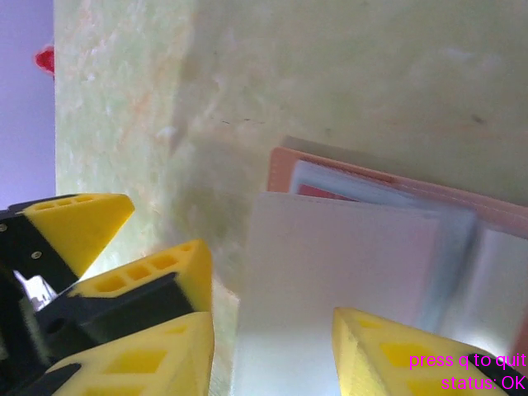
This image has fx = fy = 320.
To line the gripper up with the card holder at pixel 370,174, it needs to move 3.8cm to the right.
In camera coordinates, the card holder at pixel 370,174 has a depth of 12.1cm.
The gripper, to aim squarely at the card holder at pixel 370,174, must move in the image up.
